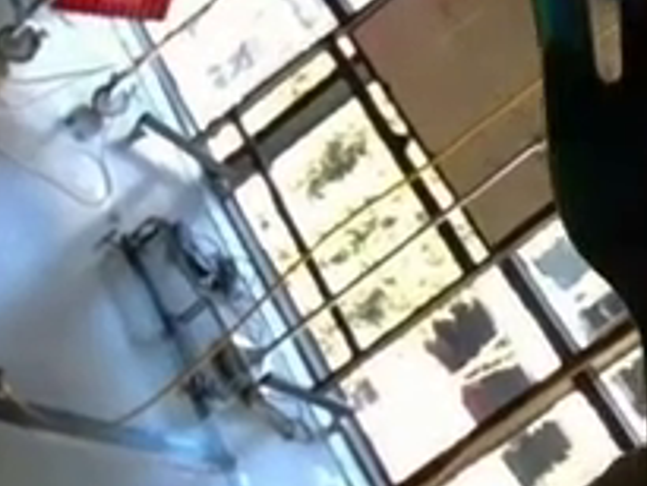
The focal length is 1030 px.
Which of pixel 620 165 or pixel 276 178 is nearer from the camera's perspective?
pixel 620 165

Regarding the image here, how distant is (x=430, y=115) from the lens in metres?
3.381

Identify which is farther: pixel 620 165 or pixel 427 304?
pixel 427 304

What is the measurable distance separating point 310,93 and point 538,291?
3.644ft

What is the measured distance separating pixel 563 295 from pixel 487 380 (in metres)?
0.362

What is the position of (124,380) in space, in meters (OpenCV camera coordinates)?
(-0.509, 0.372, 2.876)

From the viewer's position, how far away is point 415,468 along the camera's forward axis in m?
3.276

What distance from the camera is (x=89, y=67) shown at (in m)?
3.837

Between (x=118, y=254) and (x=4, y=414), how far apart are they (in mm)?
986

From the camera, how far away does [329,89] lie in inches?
144.77

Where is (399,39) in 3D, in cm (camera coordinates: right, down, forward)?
(26.7, -67.4, 349.6)

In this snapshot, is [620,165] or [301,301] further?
[301,301]

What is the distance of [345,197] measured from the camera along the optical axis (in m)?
3.571

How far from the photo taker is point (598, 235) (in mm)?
95

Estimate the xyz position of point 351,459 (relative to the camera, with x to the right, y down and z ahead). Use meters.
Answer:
(0.102, 0.721, 3.422)

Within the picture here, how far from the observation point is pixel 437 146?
3.356 meters

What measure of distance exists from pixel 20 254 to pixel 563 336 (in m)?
1.541

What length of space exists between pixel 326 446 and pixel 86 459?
123.8 cm

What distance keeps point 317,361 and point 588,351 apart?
94.9 centimetres

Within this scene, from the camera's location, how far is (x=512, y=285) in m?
3.212

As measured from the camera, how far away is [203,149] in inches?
154.30
